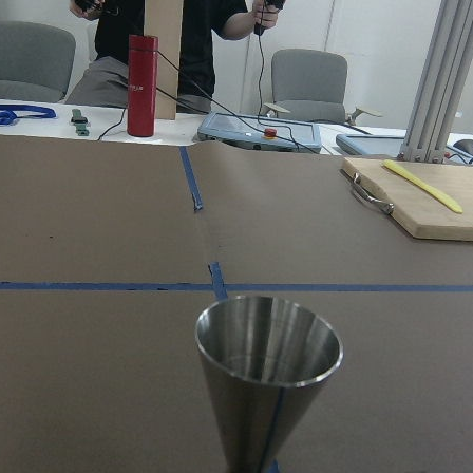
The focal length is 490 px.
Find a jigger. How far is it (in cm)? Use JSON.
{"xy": [270, 354], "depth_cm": 17.8}
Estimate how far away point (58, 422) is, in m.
0.263
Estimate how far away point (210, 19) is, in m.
1.621
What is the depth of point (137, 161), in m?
0.672
